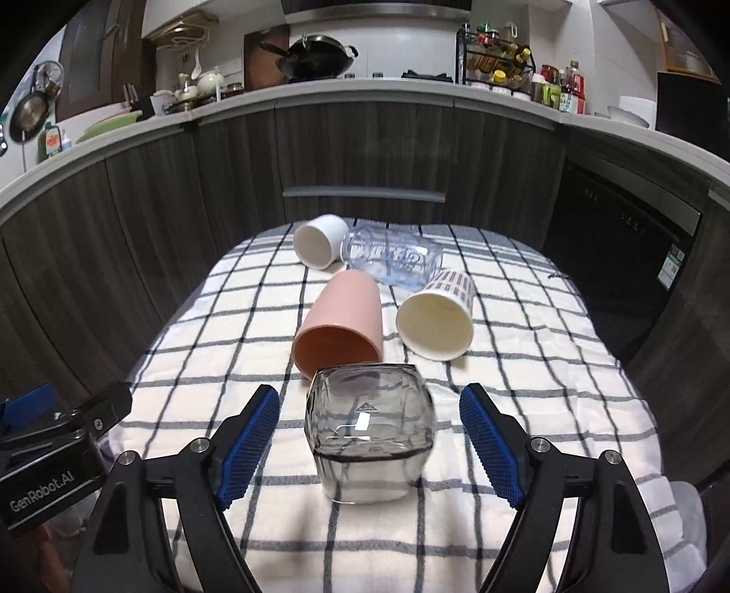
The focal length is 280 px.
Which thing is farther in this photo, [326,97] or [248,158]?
[248,158]

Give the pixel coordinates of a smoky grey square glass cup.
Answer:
[368,429]

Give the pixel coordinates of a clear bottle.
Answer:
(395, 260)

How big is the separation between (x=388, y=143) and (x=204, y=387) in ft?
2.850

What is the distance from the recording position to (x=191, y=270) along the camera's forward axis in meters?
0.994

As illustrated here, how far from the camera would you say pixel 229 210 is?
1.007 meters

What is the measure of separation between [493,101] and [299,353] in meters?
0.912

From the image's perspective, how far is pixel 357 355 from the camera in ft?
0.754

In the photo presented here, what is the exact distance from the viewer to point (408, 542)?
140 mm

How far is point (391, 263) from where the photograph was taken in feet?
1.222

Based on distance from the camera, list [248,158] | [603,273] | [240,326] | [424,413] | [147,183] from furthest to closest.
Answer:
[248,158]
[147,183]
[603,273]
[240,326]
[424,413]

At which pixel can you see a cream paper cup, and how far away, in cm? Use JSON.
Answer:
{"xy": [436, 324], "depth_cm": 25.4}

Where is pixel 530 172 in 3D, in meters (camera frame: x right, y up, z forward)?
(0.550, 0.489, 0.761)

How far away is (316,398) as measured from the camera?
0.133m

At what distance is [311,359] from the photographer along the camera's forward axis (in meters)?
0.232

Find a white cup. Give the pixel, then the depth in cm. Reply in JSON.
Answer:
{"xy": [320, 247], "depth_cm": 37.2}

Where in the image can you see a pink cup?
(340,331)

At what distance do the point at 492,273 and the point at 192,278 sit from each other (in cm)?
112.2

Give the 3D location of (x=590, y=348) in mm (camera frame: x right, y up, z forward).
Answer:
(277, -43, 273)

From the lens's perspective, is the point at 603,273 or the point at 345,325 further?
the point at 603,273

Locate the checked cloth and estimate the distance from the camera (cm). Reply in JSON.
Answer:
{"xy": [525, 365], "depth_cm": 26.0}

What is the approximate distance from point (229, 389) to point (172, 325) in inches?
6.00

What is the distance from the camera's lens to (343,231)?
385mm
